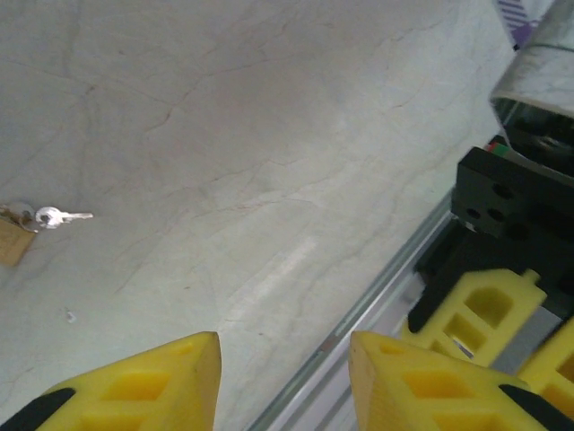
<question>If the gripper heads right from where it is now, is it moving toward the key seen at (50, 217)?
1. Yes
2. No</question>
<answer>2. No</answer>
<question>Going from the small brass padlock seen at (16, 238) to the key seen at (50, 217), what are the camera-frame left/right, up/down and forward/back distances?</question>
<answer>0.5 inches right, 0.5 inches up, 0.6 inches forward.</answer>
